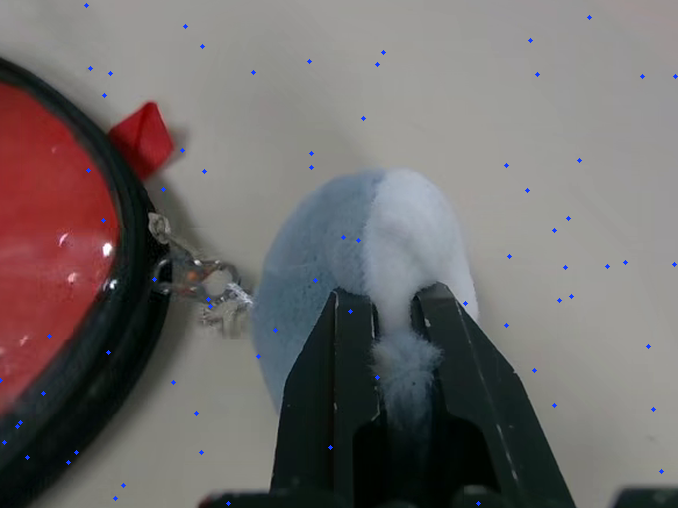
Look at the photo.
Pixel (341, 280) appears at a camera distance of 9 cm.
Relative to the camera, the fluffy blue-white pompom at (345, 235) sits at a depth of 9 cm.
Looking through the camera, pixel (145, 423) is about 15 cm away.
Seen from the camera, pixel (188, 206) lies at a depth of 18 cm.
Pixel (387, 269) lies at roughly 9 cm from the camera.
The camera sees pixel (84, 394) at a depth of 14 cm.
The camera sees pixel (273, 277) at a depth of 11 cm.
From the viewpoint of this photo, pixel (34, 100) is 17 cm away.
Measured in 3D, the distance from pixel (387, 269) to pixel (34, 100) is 16 cm.
